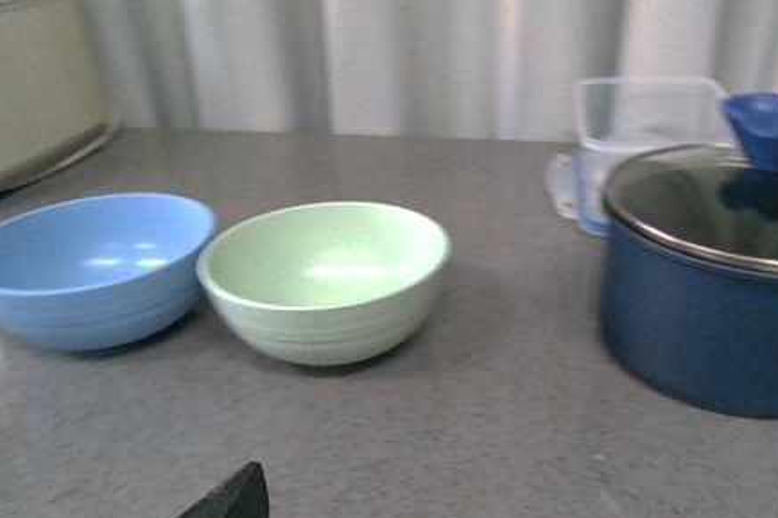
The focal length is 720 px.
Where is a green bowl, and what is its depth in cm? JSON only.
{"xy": [319, 282], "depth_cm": 45.3}
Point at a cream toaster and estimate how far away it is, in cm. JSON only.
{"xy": [9, 90], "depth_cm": 60.7}
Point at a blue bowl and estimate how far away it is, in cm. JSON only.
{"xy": [49, 294], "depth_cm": 35.1}
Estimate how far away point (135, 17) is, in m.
0.747
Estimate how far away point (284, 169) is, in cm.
68.5
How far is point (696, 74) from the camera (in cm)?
70.6
